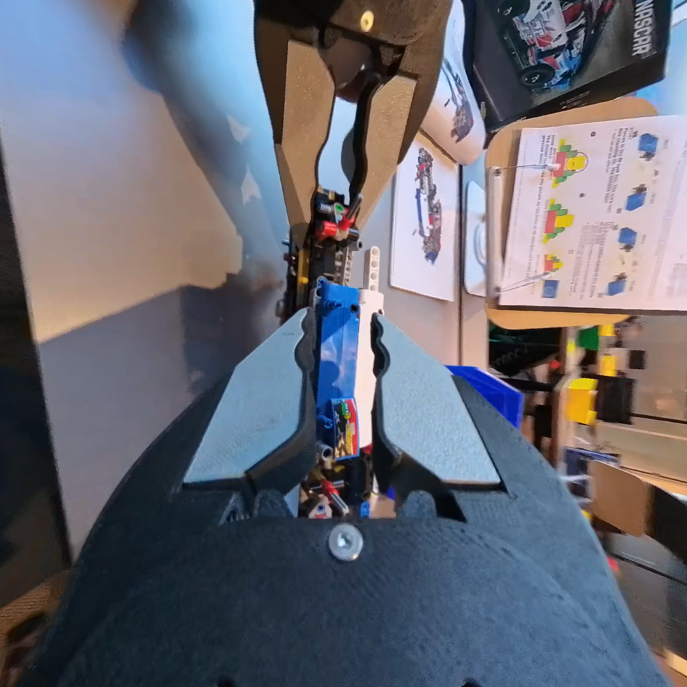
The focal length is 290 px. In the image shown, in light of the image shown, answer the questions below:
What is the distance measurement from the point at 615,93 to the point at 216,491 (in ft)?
2.415

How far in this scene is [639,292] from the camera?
47.6 centimetres

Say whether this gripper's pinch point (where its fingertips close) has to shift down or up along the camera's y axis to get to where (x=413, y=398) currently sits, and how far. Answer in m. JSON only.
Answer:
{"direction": "down", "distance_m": 0.030}

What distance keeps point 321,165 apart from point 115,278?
0.223 meters

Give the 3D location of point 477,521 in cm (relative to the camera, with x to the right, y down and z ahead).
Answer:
(2.6, 3.5, 5.6)

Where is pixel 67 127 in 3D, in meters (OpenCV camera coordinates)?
(-0.157, -0.123, 0.164)

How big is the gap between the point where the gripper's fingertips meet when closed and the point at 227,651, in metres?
0.128

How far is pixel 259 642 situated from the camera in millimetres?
39

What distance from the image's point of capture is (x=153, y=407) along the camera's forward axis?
7.89 inches

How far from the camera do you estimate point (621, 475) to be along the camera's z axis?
1.426 m

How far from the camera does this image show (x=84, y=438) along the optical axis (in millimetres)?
175

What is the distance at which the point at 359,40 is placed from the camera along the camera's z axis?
141 millimetres

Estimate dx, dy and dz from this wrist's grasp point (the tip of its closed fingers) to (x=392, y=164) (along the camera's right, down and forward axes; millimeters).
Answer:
(31, -96, 25)

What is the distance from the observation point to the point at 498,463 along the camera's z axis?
0.067m

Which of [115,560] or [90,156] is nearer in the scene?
[115,560]

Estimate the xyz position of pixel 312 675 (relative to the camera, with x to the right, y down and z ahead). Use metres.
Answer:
(-0.004, 0.042, 0.037)

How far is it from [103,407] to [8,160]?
140 mm

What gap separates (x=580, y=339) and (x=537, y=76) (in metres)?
1.663

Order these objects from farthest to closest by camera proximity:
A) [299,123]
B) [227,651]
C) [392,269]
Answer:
[392,269], [299,123], [227,651]

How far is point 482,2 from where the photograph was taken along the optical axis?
0.541 m

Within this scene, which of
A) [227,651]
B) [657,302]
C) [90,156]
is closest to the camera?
[227,651]

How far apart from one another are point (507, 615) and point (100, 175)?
0.851ft

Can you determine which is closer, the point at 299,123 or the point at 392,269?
the point at 299,123

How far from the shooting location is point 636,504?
1390mm

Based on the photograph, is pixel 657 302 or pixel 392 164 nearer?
pixel 392 164

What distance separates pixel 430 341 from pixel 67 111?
1.542 ft

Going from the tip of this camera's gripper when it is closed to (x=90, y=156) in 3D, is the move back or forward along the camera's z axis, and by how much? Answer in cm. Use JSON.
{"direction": "forward", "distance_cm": 1.9}
